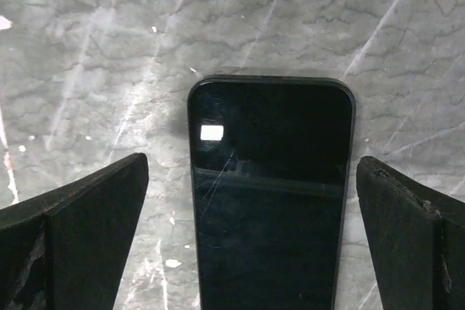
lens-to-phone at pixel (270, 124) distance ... 16 centimeters.
